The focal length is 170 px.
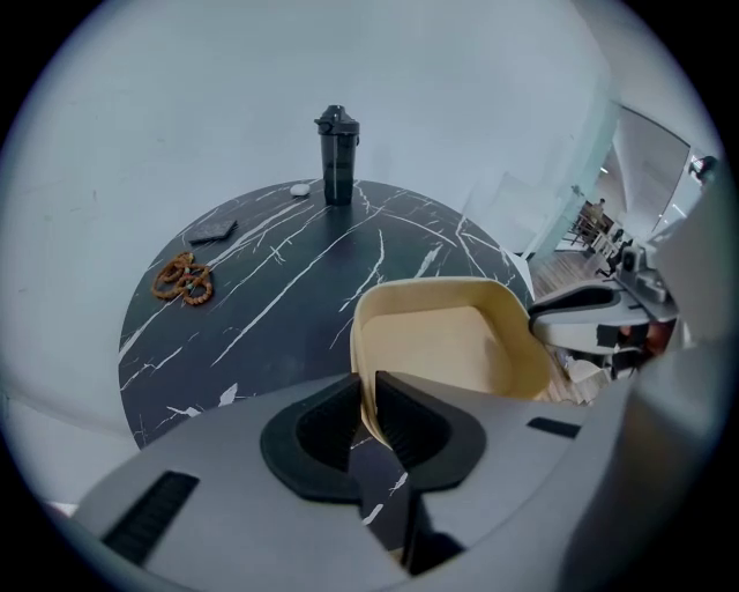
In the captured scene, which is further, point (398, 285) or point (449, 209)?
point (449, 209)

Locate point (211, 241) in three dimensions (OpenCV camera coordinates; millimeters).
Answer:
(-315, -102, 274)

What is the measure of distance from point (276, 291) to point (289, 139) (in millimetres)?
724

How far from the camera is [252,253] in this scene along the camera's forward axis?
258 millimetres

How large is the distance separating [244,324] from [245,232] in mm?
220

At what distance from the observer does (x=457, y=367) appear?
14.2 centimetres

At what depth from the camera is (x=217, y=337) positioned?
0.162 m

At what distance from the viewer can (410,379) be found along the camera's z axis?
0.089 metres

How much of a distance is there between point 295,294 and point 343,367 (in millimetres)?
112

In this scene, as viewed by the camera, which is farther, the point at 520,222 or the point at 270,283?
the point at 520,222

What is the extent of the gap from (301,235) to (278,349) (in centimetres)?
21.4

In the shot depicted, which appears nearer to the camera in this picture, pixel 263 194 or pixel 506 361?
pixel 506 361

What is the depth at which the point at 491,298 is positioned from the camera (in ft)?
0.520

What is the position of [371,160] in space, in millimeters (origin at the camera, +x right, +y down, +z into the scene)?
(16, -614, 699)

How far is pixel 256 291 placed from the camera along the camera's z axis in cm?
20.9

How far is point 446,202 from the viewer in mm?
954

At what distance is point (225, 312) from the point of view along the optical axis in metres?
0.183

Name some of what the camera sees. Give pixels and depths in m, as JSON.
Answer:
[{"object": "tray", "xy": [450, 346], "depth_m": 0.148}]
